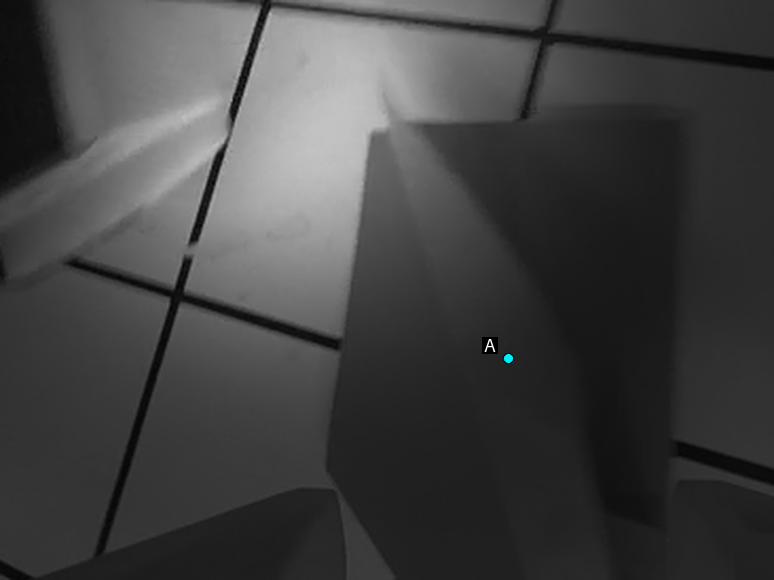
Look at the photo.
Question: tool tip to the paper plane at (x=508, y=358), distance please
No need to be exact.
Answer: 0.11 m

